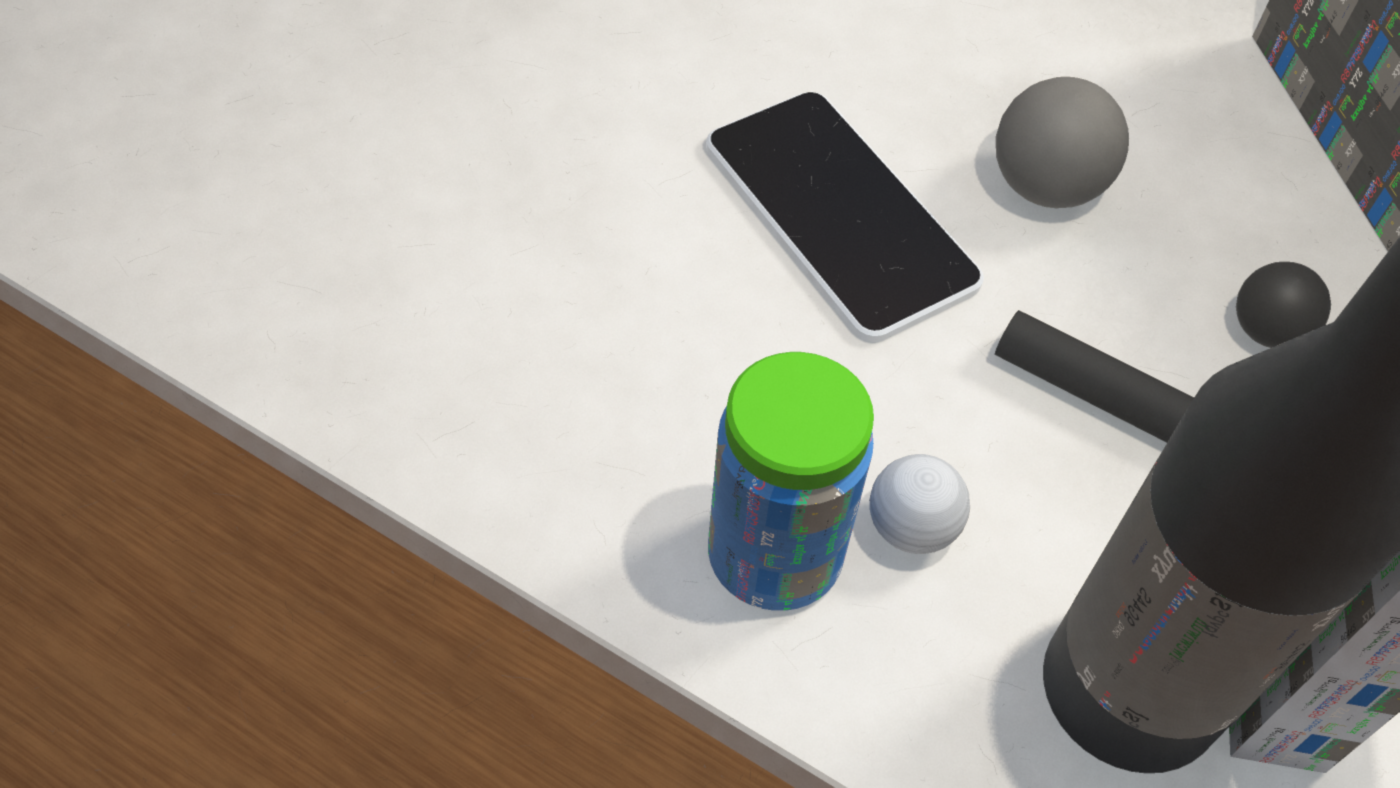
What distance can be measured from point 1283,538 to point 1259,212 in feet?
1.242

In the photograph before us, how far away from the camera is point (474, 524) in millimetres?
621

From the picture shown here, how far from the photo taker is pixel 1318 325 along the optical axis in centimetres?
66.6

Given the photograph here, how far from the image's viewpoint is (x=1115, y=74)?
0.799 m

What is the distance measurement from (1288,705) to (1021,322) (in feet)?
0.708

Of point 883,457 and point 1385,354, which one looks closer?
point 1385,354

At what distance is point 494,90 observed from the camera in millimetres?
773

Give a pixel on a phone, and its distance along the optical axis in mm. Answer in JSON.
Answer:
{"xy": [844, 216], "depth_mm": 720}

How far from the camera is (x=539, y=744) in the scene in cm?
129.0

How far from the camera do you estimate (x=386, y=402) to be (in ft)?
2.151

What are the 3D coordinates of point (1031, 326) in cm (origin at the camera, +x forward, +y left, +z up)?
(66.3, -15.7, 3.2)

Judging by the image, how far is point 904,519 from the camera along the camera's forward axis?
59.1 centimetres

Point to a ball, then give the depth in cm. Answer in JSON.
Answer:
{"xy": [919, 504], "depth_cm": 58.9}

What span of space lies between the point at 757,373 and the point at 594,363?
0.160 metres

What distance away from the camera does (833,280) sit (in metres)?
0.696

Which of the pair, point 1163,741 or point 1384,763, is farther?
point 1384,763

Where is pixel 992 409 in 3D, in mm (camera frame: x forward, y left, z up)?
(666, -139, -7)

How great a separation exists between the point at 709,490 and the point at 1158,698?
0.707 ft

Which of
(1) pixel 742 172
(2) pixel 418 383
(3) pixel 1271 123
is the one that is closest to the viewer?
(2) pixel 418 383
